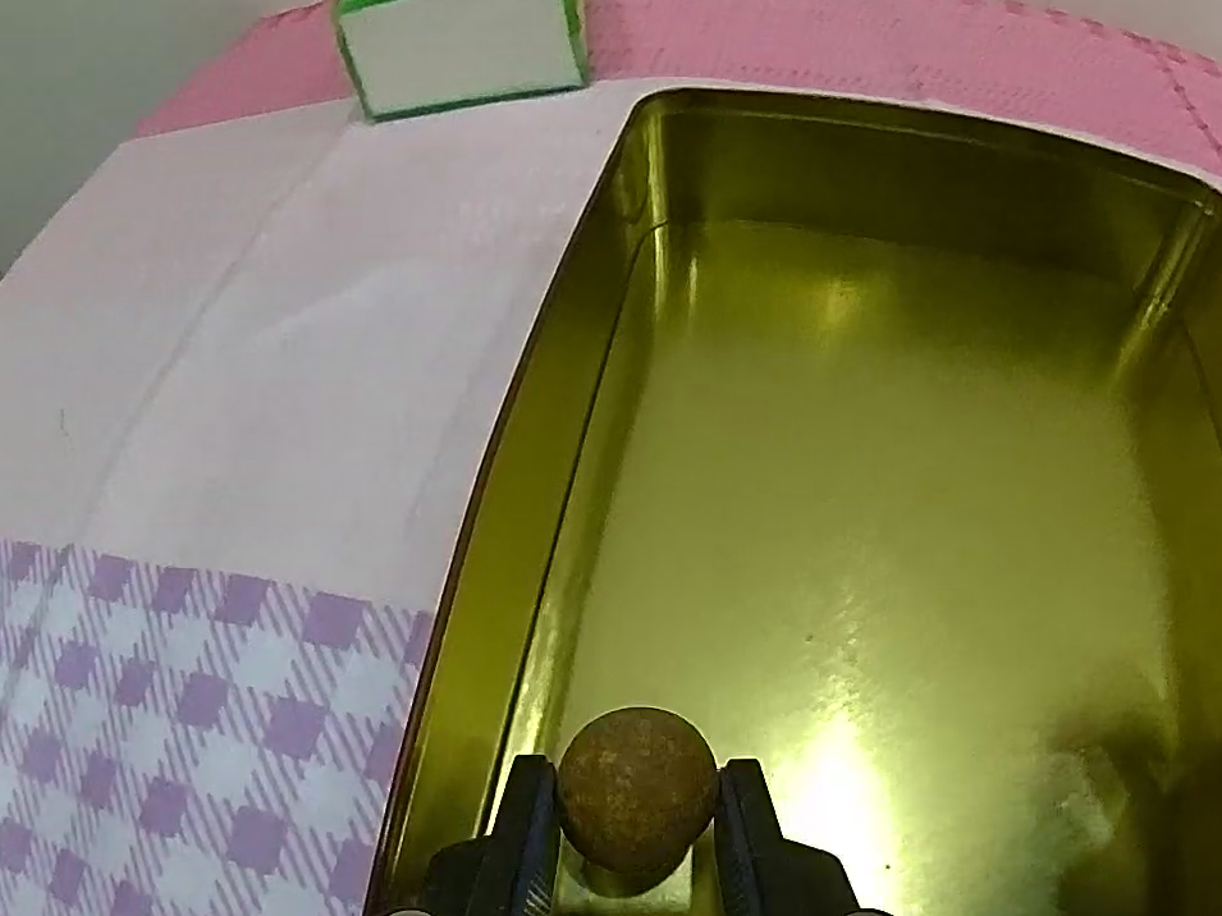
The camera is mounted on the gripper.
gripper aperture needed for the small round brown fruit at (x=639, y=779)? I'd estimate 2.3 cm.
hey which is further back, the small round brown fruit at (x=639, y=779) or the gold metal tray I think the gold metal tray.
